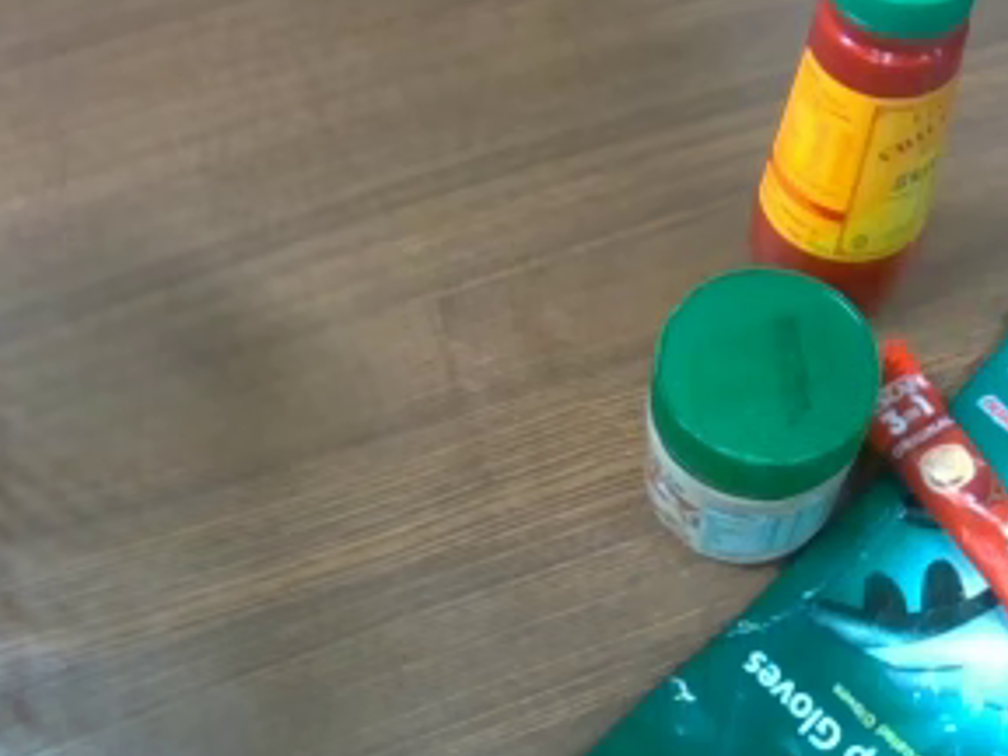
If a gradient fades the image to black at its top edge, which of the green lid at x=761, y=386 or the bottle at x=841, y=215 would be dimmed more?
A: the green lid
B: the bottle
B
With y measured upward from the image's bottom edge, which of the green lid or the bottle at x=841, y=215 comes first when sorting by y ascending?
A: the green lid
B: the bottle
A
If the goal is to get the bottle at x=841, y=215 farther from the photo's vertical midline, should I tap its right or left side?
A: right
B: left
B
